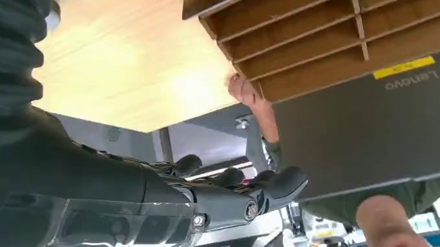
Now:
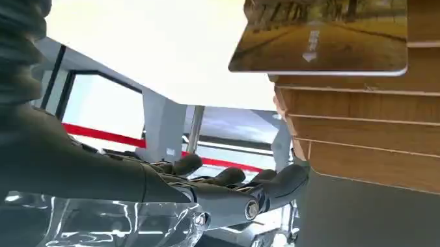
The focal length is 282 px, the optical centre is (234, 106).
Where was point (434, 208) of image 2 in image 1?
[368, 109]
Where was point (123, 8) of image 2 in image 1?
[76, 47]
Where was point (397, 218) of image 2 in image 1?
[347, 127]
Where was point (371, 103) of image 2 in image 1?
[282, 31]
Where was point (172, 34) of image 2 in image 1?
[124, 58]
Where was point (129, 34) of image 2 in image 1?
[86, 71]
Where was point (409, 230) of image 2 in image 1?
[358, 132]
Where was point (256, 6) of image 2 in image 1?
out of view
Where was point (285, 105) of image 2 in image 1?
[229, 55]
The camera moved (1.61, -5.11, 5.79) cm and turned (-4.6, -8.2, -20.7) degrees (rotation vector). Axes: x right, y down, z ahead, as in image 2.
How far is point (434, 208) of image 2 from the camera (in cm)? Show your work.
Match in image 1: (368, 109)
Lens distortion: small
With the camera's turn undone = (368, 109) rotated by (4.6, 8.2, 20.7) degrees = (413, 145)
Disparity in y = 145 - 208 = -63 px
Pixels from centre = 145 - 106 = 39 px
Depth = (focal length · move down - pixels from centre · move ahead) / disparity = (282 · (-5.11) - 39 · 5.79) / (-63) = (-1441.02 - 225.81) / (-63) = -1666.83 / (-63) = 26.5 cm
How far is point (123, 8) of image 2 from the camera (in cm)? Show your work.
Match in image 1: (76, 47)
Lens distortion: small
With the camera's turn undone = (76, 47) rotated by (4.6, 8.2, 20.7) degrees = (154, -16)
Disparity in x = 154 - 123 = 31 px
Pixels from centre = 154 - 234 = -80 px
Depth = (focal length · move right - pixels from centre · move ahead) / disparity = (282 · 1.61 - (-80) · 5.79) / 31 = (454.02 - (-463.2)) / 31 = 917.22 / 31 = 29.6 cm
